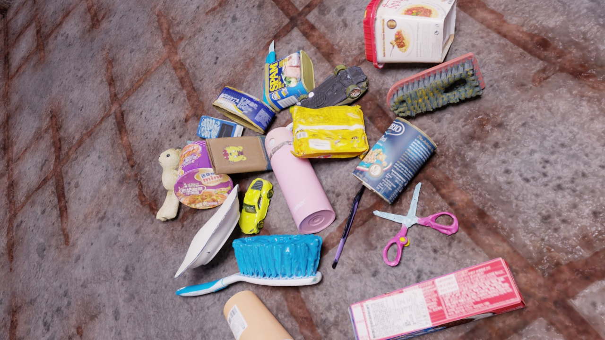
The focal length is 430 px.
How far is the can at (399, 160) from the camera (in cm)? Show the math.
Edge pixels: (419, 129), (369, 189)
Real size parallel to the image plane ~ 11.7 cm
Apparent size = sqrt((419 - 369)**2 + (189 - 129)**2) = 78 px
Distance from the camera = focal length * real size / apparent size = 430 * 11.7 / 78 = 64.5 cm
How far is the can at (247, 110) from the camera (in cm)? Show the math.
Edge pixels: (219, 94), (269, 123)
Real size parallel to the image plane ~ 11.7 cm
Apparent size = sqrt((269 - 219)**2 + (123 - 94)**2) = 58 px
Distance from the camera = focal length * real size / apparent size = 430 * 11.7 / 58 = 86.7 cm
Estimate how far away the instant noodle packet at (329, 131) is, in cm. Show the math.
Edge pixels: (292, 131), (365, 131)
Real size parallel to the image plane ~ 12.3 cm
Apparent size = 365 - 292 = 73 px
Distance from the camera = focal length * real size / apparent size = 430 * 12.3 / 73 = 72.5 cm
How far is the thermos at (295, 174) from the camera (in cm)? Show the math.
Edge pixels: (270, 130), (321, 231)
Real size parallel to the image plane ~ 19.2 cm
Apparent size = sqrt((321 - 270)**2 + (231 - 130)**2) = 113 px
Distance from the camera = focal length * real size / apparent size = 430 * 19.2 / 113 = 73.1 cm
